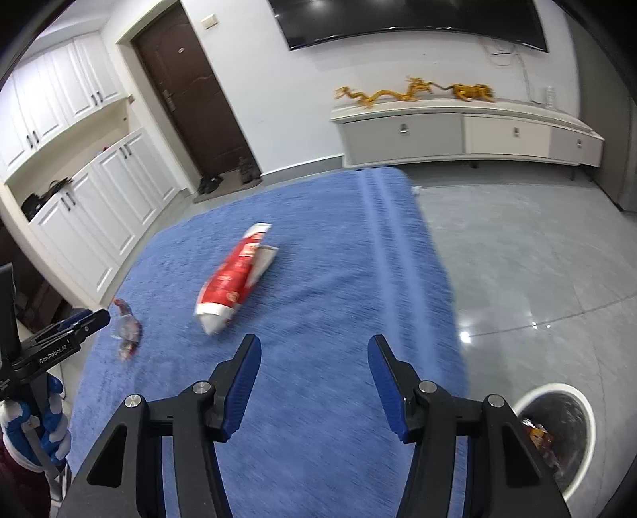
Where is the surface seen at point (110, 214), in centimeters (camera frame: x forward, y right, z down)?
(136.1, -158.9, -49.2)

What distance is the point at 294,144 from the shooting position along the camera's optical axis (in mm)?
1368

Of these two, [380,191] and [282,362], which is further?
[380,191]

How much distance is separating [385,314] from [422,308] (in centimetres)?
3.4

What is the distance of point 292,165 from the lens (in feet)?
4.899

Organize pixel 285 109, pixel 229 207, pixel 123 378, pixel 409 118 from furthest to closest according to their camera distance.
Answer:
pixel 285 109
pixel 409 118
pixel 229 207
pixel 123 378

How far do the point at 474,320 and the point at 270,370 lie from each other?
65.5 centimetres

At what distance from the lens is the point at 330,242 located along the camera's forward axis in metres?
0.292

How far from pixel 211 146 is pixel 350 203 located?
227.7 centimetres

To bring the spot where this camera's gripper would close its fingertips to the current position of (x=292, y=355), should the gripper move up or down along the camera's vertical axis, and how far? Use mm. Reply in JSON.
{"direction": "down", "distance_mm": 34}

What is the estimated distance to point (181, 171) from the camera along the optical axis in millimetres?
1981

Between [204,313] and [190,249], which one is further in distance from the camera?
[190,249]

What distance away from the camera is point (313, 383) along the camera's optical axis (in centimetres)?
18.9

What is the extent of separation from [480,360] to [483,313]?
0.153 meters

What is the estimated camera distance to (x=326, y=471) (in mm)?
137

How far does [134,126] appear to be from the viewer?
154.6cm

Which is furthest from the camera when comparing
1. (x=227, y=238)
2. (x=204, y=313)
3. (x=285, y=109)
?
(x=285, y=109)

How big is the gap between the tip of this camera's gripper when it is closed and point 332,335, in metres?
0.086

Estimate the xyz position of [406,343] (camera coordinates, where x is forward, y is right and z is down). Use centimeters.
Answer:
(18.6, 7.5, 5.4)

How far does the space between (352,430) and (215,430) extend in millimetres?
129

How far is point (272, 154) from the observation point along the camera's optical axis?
4.729ft

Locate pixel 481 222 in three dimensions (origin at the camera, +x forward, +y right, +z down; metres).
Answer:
(0.833, 0.696, -0.231)

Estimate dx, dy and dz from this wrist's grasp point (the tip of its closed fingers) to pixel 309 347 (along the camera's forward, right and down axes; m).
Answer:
(0.083, -0.006, 0.026)

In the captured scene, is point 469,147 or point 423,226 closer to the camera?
point 423,226

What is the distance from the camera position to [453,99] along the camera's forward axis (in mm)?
857

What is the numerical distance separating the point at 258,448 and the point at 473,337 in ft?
2.132

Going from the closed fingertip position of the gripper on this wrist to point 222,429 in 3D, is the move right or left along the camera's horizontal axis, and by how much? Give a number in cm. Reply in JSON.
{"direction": "left", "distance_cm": 3.0}
